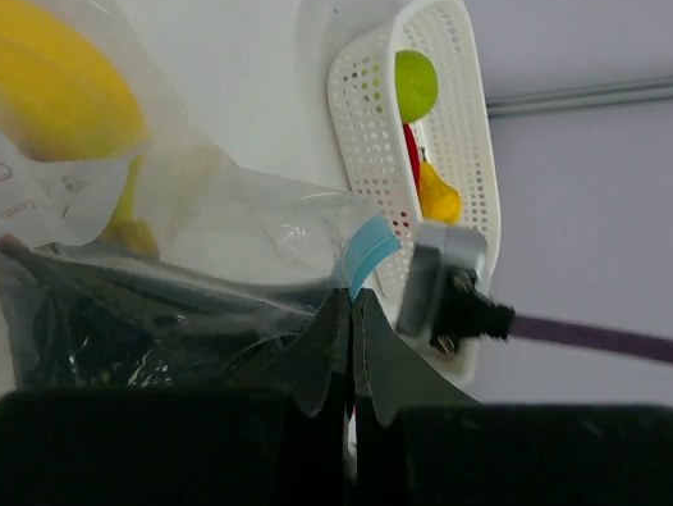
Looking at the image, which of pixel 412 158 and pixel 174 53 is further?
pixel 412 158

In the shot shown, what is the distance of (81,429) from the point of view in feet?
0.108

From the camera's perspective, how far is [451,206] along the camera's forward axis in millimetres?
605

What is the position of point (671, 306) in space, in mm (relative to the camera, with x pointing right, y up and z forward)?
(465, -75, 679)

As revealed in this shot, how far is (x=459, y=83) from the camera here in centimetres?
60.9

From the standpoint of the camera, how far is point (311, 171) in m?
0.467

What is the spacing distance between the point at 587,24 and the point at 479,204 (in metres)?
0.306

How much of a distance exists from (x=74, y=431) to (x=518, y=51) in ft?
2.866

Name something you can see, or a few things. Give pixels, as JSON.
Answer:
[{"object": "clear zip-top bag", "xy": [190, 213]}]

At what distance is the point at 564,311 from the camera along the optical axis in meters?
0.751

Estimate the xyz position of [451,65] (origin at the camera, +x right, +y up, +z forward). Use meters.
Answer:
(0.140, 0.229, 0.600)

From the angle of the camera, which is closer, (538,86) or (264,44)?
(264,44)

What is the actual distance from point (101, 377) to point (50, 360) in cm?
2.1

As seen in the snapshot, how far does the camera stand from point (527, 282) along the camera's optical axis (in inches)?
31.28

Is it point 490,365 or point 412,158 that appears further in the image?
point 490,365

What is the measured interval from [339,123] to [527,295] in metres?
0.472

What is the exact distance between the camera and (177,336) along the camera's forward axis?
160 mm

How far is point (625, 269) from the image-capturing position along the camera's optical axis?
28.57 inches
